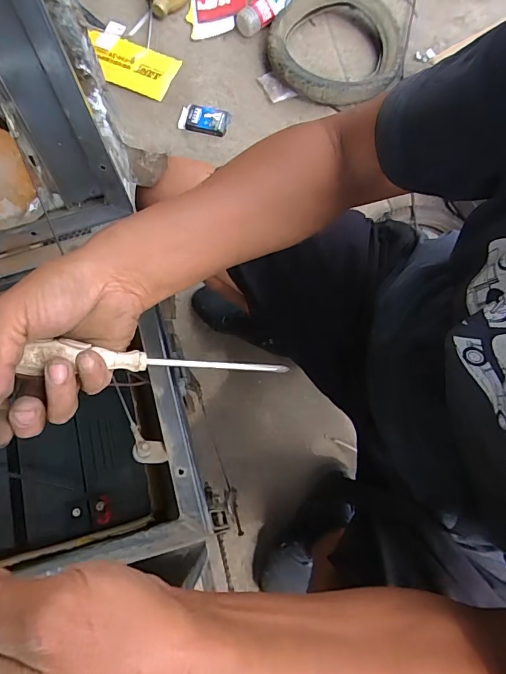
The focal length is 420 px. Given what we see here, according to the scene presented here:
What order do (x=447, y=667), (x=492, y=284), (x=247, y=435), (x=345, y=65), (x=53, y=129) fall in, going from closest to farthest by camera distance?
(x=447, y=667) → (x=492, y=284) → (x=53, y=129) → (x=247, y=435) → (x=345, y=65)

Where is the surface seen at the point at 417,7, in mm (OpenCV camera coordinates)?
(417, -839, 1011)

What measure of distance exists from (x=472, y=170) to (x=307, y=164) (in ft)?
0.434

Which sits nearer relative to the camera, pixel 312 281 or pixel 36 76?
pixel 36 76

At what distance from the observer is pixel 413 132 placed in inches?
11.88

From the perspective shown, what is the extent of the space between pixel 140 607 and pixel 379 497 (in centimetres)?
39.8

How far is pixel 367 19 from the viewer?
1026 millimetres

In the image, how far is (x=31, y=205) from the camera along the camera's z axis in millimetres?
410

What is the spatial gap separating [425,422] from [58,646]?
0.366m

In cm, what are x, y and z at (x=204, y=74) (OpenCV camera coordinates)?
(-13.5, -72.9, 109.5)

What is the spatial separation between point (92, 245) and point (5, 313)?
0.075 m

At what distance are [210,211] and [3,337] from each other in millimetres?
179

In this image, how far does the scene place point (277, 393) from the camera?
934 mm

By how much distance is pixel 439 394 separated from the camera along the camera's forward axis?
42.7 centimetres

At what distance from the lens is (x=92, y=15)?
1.101m

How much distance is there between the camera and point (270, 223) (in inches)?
14.40

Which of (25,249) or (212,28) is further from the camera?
(212,28)

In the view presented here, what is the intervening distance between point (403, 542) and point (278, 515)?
445 mm

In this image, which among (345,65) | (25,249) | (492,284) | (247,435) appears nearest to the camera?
(492,284)

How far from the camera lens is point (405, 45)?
1020 mm

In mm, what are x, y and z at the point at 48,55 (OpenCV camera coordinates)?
(-164, -226, 312)

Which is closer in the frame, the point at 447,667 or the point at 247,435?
the point at 447,667

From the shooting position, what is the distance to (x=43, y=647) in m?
0.169
